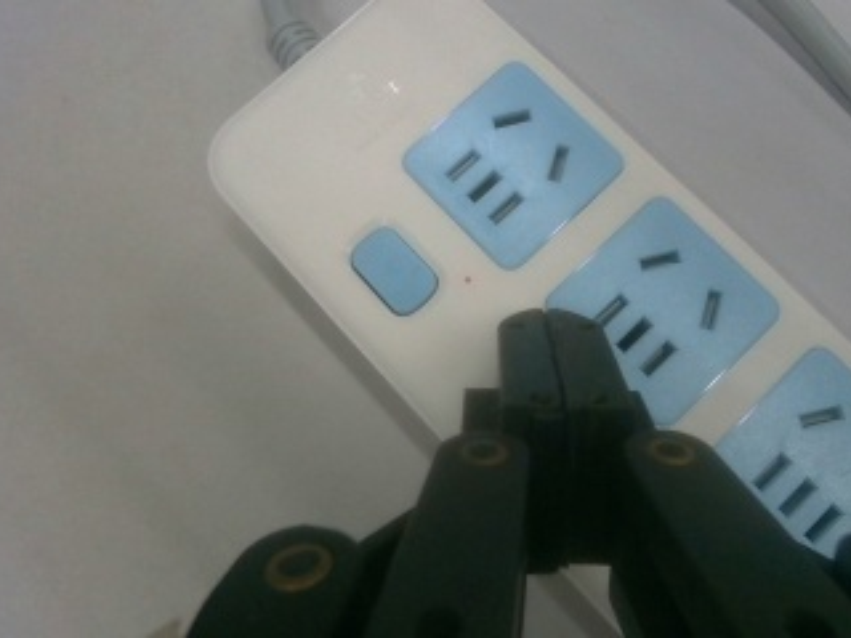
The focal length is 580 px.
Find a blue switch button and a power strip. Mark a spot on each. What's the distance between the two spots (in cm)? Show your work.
Blue switch button: pixel (394, 272), depth ≈ 11.5 cm
Power strip: pixel (445, 190), depth ≈ 11.8 cm
Gap across the image ≈ 2.0 cm
Depth gap = 11.8 - 11.5 = 0.3 cm
Total distance = sqrt(gap across the image^2 + depth gap^2) = sqrt(2.0^2 + 0.3^2) = 2.0 cm
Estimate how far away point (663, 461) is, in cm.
6.9
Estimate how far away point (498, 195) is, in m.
0.117
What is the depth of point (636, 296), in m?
0.113
